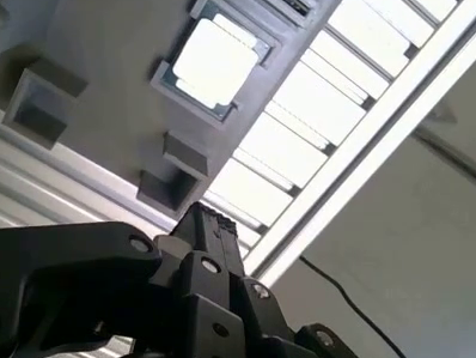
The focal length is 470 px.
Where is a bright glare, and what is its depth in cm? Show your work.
Pixel: (217, 61)
Edges: (192, 97), (237, 26)
Size in the image = √((237 - 192)² + (97 - 26)²) = 84 px
Physical size ≈ 4.9 cm
Depth = focal length · physical size / size in the image = 470 · 4.9 / 84 = 27.4 cm
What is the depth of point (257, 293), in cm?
12.0
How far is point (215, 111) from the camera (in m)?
0.31
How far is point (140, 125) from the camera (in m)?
0.32
